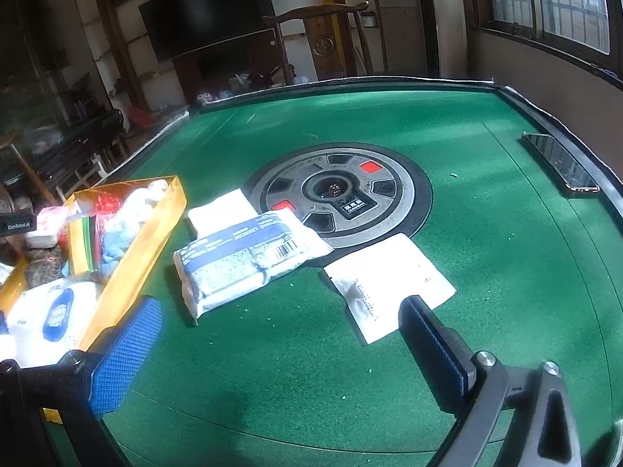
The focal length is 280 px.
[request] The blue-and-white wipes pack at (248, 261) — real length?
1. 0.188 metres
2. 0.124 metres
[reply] 2. 0.124 metres
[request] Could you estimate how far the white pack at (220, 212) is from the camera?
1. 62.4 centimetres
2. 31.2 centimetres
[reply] 2. 31.2 centimetres
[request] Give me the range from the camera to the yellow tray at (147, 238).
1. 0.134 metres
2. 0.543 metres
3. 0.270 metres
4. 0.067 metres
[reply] 3. 0.270 metres
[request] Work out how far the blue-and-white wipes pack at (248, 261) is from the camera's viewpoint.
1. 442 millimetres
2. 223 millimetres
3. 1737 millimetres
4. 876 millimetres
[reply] 2. 223 millimetres
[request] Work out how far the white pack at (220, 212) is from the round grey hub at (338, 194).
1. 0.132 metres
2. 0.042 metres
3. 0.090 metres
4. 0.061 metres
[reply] 1. 0.132 metres
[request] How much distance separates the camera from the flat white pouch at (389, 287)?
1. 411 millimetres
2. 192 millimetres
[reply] 2. 192 millimetres
